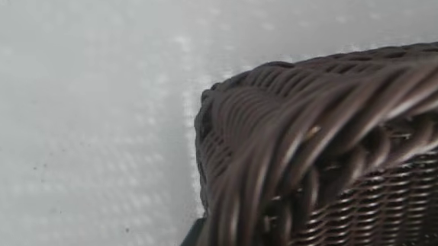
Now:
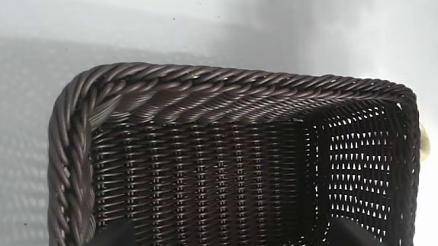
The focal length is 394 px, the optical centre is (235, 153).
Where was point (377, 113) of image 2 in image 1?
out of view
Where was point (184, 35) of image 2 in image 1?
out of view
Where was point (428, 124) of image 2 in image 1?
out of view
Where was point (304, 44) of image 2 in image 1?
out of view
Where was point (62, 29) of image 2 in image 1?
out of view
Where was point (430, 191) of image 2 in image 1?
out of view
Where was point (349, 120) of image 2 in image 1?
out of view
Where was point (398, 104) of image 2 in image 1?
out of view
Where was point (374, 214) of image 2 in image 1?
out of view
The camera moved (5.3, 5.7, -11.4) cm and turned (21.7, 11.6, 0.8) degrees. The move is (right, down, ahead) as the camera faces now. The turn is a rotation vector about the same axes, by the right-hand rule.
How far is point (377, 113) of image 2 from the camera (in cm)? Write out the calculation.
In image 1: out of view, so can't triangulate
Depth ≈ 31.8 cm
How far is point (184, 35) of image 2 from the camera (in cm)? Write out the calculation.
In image 1: out of view, so can't triangulate
Depth ≈ 31.7 cm
